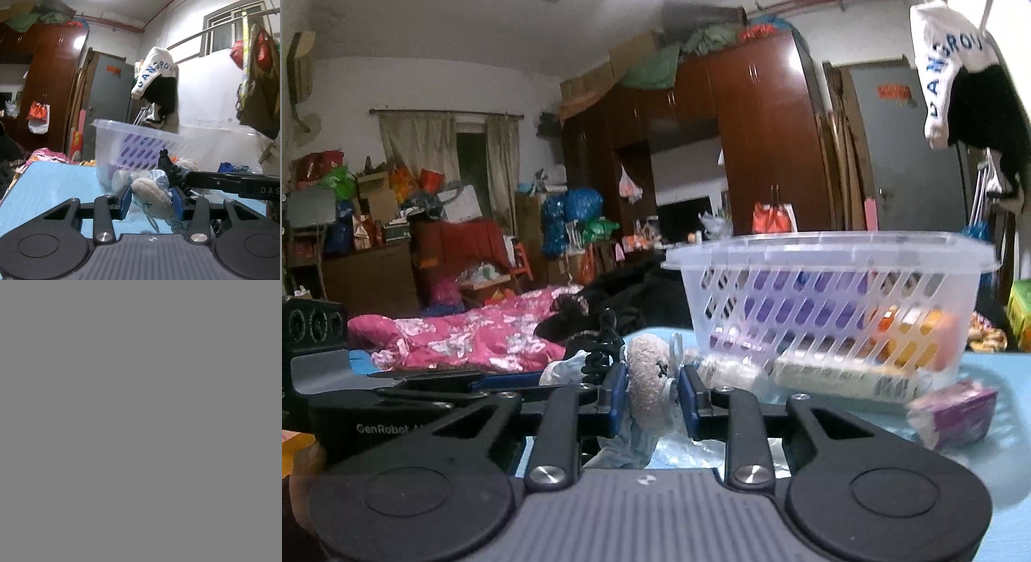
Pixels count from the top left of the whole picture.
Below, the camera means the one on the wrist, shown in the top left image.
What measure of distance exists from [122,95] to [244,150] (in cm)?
234.3

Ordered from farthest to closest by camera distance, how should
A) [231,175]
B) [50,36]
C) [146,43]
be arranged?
[146,43], [50,36], [231,175]

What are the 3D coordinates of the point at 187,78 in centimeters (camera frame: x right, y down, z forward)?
(44.9, -60.2, 142.2)

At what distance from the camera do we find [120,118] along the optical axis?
9.345 feet

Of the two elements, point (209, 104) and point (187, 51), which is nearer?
point (209, 104)

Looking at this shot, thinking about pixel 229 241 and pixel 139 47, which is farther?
pixel 139 47

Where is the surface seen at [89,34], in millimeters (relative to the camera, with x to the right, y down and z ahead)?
(-1018, -2079, 2535)

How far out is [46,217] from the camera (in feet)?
0.226

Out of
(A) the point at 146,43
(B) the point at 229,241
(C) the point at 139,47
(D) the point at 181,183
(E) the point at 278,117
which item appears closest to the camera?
(B) the point at 229,241

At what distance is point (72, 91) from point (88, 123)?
2.076ft

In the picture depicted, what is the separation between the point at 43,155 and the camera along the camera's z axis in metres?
1.088

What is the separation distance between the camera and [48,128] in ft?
6.883

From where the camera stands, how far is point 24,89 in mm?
1855

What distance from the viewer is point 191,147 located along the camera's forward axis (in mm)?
1262

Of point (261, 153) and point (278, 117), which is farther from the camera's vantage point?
point (261, 153)

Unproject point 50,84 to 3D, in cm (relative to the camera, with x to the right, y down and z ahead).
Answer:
(-133.5, -84.0, 201.0)

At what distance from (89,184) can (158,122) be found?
54.91 inches

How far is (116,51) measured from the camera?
2.800 metres

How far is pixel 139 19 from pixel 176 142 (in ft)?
11.058

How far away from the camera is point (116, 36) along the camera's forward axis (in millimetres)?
2738

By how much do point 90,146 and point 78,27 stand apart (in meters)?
2.055

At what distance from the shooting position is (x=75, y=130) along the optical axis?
2.503 m

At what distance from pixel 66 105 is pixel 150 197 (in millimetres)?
2372
